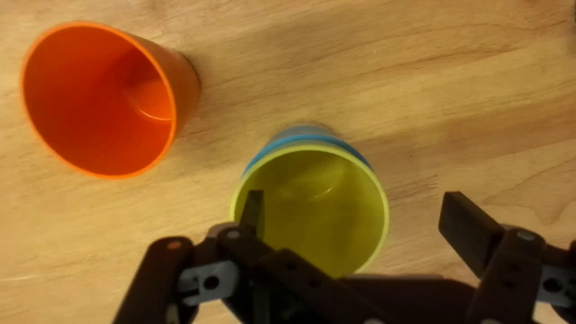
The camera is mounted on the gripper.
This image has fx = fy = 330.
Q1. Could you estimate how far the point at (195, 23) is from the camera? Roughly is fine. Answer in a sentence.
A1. The range from the camera to the point at (195, 23) is 231 millimetres.

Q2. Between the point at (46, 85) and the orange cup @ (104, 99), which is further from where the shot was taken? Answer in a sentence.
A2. Seen from the camera, of the orange cup @ (104, 99) and the point at (46, 85) the further one is the orange cup @ (104, 99).

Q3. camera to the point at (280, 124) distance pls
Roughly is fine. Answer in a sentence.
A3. The depth of the point at (280, 124) is 254 millimetres.

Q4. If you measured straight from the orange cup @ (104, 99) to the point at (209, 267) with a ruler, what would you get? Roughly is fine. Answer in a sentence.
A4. The estimated distance from the point at (209, 267) to the orange cup @ (104, 99) is 170 millimetres.

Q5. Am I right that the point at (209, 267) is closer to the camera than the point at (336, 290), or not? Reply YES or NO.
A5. NO

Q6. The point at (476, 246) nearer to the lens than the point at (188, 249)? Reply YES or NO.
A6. NO

